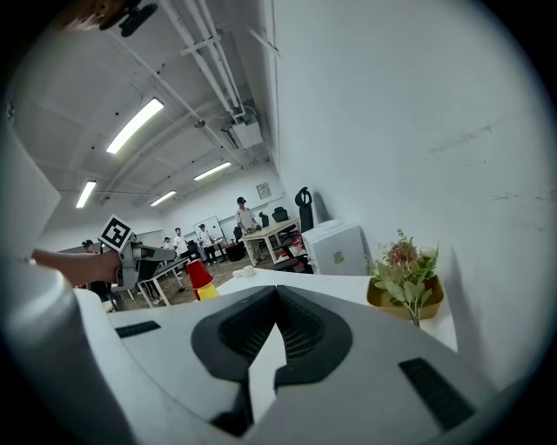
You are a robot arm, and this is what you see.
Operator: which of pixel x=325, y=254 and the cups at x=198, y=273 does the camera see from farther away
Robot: Pixel x=325, y=254
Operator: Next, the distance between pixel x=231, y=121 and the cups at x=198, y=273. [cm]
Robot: Roughly 303 cm
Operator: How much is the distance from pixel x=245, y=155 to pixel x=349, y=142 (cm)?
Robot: Roughly 438 cm
